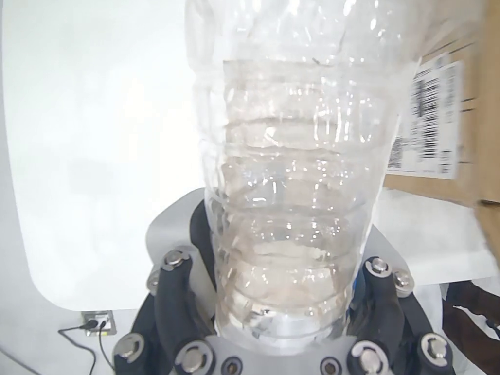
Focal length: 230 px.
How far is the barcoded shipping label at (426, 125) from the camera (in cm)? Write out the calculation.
Real size: about 8.2 cm
Edge pixels: (421, 176), (435, 58)
Size in the image = sqrt((435 - 421)^2 + (176 - 58)^2) = 119 px
Distance = focal length * real size / size in the image = 230 * 8.2 / 119 = 15.8 cm
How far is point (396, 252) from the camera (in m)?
0.10
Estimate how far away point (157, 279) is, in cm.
8.1
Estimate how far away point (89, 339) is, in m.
0.85
